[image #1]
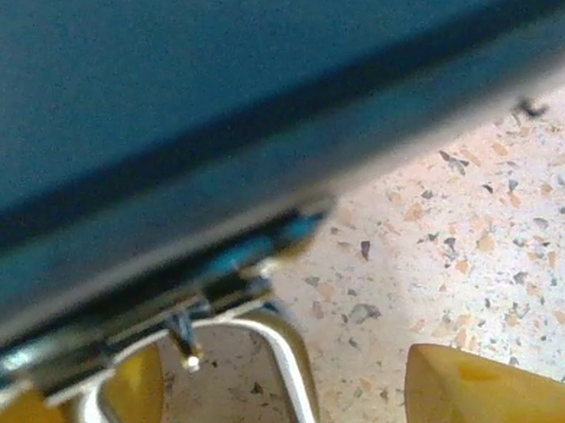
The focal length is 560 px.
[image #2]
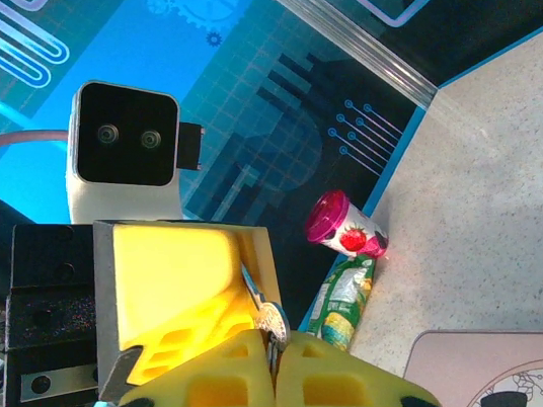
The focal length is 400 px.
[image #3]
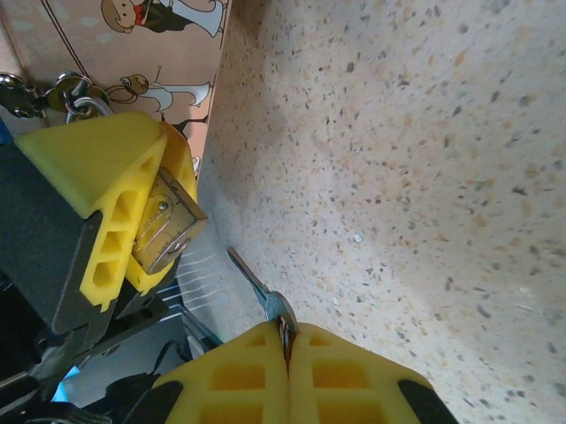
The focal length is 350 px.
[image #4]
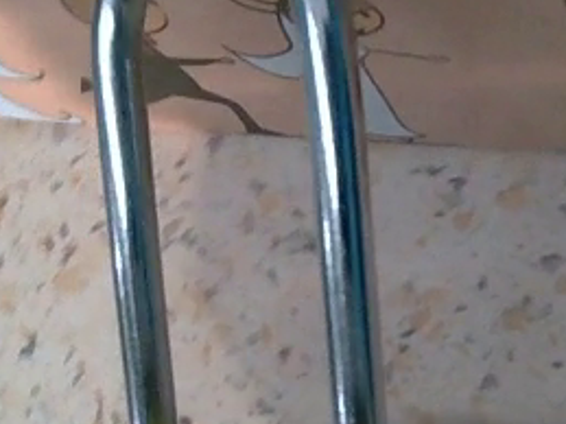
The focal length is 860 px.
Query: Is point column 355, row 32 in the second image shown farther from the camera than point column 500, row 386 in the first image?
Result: yes
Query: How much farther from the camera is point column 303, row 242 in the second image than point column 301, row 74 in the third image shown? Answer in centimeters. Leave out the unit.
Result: 63.3
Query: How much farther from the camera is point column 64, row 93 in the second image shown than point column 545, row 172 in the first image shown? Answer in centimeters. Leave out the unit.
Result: 57.6
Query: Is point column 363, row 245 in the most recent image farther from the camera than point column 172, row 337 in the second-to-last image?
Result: no
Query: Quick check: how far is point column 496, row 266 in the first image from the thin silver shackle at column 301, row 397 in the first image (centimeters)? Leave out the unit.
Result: 6.7
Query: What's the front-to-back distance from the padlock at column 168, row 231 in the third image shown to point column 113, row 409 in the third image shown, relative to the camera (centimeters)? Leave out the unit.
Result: 21.0
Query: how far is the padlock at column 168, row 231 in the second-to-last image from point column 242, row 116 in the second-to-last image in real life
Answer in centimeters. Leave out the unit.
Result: 11.2
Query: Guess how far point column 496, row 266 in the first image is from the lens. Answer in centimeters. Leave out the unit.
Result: 11.5
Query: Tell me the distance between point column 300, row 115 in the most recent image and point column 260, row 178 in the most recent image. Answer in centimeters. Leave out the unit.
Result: 1.3
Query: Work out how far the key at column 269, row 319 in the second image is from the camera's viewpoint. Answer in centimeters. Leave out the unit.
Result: 8.9
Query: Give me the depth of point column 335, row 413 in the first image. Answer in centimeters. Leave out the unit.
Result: 10.7
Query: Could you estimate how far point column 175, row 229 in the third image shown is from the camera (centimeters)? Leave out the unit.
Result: 11.5
